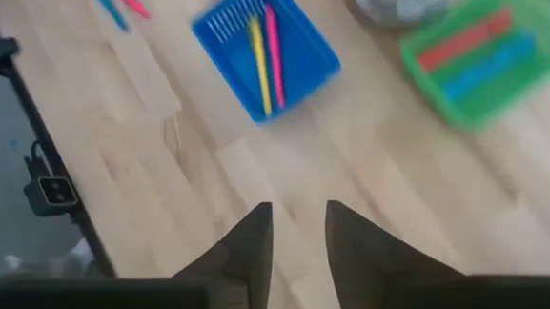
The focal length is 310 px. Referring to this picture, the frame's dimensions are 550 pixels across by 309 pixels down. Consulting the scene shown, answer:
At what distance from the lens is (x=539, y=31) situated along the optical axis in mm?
356

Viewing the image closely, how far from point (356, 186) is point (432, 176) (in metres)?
0.087

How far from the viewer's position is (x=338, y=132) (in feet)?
1.260

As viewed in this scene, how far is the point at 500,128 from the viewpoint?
0.355 m

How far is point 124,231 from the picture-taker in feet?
1.348

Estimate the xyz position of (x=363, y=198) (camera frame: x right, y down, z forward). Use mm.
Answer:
(106, 53, 371)

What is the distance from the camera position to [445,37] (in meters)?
0.359

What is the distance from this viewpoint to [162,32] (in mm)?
438

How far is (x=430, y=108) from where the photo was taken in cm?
37.1

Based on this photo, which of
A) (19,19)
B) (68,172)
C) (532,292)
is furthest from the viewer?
(19,19)

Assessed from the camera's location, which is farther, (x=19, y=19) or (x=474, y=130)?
(x=19, y=19)

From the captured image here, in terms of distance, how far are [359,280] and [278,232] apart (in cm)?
31.2

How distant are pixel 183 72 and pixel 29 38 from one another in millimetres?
270

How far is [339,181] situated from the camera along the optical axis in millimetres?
377

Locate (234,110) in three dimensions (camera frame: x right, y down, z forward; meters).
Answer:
(-0.053, -0.058, 0.408)

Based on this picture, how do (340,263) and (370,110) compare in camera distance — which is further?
(370,110)

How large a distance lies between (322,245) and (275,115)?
166 millimetres

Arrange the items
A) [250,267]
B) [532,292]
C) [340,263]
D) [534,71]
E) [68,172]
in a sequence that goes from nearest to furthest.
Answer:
[532,292]
[250,267]
[340,263]
[534,71]
[68,172]

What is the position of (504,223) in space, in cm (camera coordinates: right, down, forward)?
(25.7, 7.7, 34.4)

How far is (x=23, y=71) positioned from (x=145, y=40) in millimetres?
208

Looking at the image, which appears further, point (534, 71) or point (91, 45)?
point (91, 45)

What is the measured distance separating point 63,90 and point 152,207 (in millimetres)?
229

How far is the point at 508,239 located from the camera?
13.47 inches
